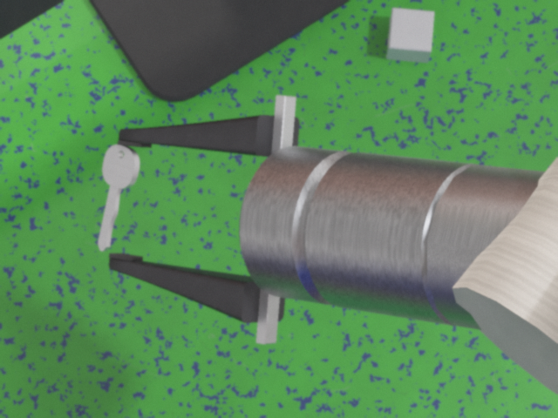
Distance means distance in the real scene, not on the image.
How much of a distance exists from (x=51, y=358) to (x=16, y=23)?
23.0 centimetres

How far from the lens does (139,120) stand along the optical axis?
137.8 cm

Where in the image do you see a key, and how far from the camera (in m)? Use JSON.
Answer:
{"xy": [118, 179], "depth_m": 0.984}

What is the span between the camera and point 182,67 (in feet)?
4.512

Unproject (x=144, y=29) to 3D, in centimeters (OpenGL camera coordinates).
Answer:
(-9.4, 12.5, -138.1)

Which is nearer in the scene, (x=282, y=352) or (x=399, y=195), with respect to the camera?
(x=399, y=195)

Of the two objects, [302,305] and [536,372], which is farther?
[302,305]

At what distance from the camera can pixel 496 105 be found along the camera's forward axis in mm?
1381

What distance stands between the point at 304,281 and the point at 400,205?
0.218 ft

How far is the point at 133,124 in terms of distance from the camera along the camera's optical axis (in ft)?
4.518

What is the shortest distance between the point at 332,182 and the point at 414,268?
61 mm

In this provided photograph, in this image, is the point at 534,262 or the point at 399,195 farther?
the point at 399,195

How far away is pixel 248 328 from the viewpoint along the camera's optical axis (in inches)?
53.07

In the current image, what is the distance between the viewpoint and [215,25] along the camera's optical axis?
1.382 m

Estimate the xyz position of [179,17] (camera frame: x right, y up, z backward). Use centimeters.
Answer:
(-7.0, 13.4, -138.3)

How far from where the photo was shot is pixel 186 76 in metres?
1.374

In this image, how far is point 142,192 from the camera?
1.367m

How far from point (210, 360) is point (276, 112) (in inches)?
17.81
